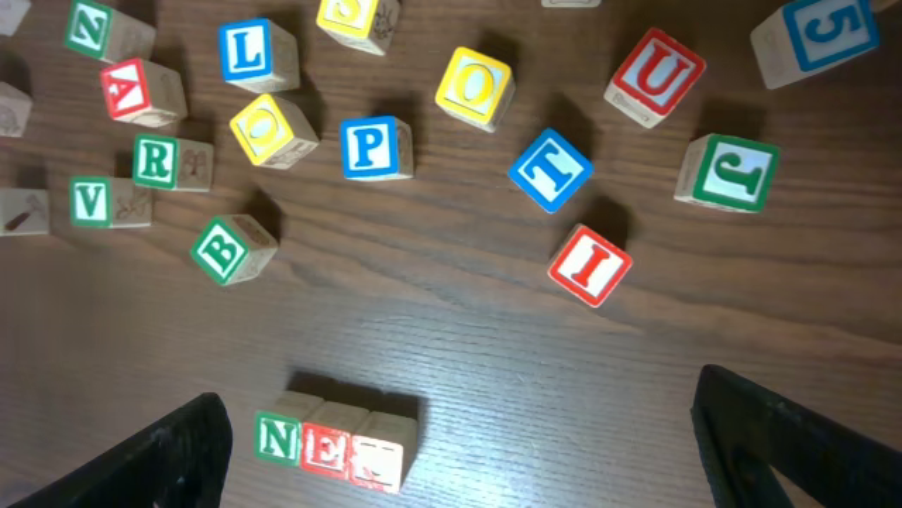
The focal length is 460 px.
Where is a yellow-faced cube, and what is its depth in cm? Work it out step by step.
Location: (474, 96)
Endpoints: (463, 121), (490, 58)
Size in the image = sqrt((490 - 463)**2 + (121 - 58)**2) = 69 px
Actual size ~ 3.2 cm
Depth = focal length * actual size / size in the image = 460 * 3.2 / 69 = 21.3 cm
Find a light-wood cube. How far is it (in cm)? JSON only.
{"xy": [358, 21], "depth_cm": 23.0}
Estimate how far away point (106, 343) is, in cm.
32.0
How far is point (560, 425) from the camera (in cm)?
25.8
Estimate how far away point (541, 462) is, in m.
0.262
